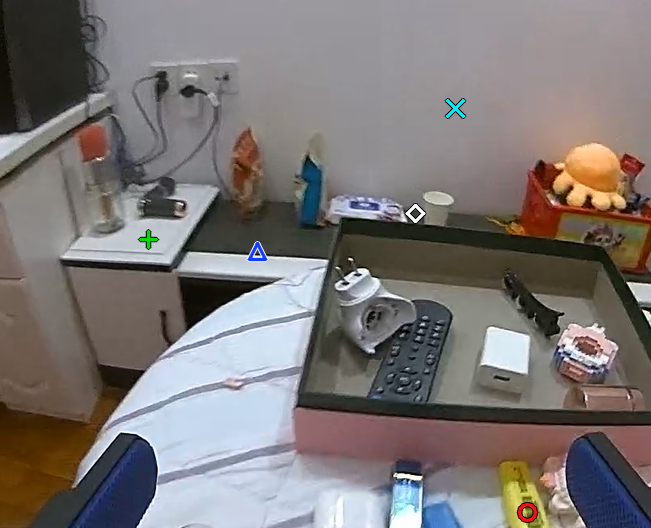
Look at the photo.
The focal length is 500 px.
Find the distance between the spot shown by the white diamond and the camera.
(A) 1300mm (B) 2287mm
(A)
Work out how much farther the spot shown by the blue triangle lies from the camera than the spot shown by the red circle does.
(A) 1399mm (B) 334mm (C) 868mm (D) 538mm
(C)
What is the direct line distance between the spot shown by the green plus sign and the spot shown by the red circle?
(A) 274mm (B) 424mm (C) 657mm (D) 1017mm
(D)
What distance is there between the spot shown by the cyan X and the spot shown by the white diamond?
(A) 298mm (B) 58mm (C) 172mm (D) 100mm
(A)
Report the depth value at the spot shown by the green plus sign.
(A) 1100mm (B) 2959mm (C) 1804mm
(A)
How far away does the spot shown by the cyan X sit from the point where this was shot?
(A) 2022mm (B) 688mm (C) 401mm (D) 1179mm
(D)
